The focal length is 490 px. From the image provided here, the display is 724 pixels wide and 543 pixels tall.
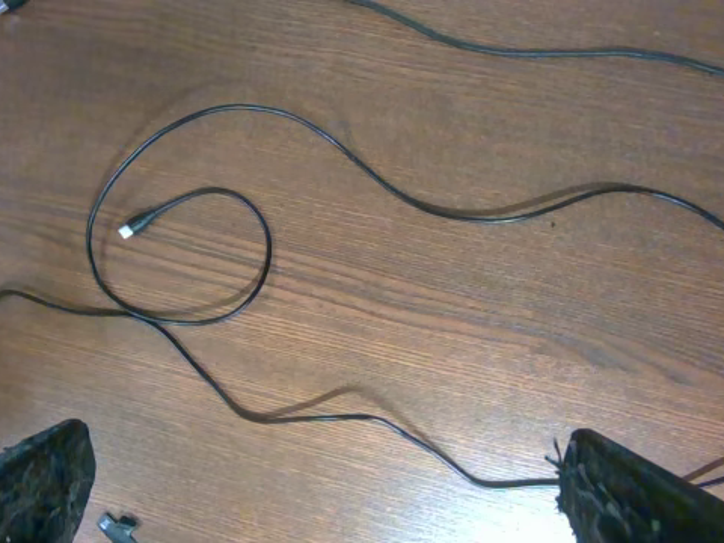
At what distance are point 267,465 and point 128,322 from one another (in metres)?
0.143

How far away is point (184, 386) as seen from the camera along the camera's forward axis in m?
0.341

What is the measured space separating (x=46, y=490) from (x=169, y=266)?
0.288m

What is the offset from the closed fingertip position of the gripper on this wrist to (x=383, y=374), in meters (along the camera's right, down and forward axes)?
(0.021, 0.037, 0.246)

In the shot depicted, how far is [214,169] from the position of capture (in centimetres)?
35.3

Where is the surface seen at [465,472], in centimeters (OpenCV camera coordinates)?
(6.9, 13.6, 33.6)

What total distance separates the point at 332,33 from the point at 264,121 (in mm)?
83

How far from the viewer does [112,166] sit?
354mm

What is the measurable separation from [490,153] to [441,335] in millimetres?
134

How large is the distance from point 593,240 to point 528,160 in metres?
0.071

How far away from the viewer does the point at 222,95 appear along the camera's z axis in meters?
0.358

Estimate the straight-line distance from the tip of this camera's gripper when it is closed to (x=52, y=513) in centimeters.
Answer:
4.9

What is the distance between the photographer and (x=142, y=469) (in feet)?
1.105

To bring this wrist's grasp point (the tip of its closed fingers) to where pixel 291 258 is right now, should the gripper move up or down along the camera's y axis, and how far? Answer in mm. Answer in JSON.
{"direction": "up", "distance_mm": 44}

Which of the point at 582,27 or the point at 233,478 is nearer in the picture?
the point at 233,478

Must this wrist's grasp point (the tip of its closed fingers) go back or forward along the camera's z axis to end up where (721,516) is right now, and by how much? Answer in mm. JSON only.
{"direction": "back", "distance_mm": 30}

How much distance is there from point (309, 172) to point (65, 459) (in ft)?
0.952

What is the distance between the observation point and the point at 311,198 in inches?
13.81

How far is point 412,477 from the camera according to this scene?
1.101 feet

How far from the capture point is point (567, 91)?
356mm

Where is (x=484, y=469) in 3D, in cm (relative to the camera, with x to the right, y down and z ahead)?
(8.3, 13.4, 33.6)

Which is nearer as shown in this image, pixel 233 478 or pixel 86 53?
pixel 233 478

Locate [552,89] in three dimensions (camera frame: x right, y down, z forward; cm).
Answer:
(13.6, -13.0, 35.7)

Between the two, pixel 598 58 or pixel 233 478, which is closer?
pixel 233 478

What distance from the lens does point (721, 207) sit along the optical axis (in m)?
0.350
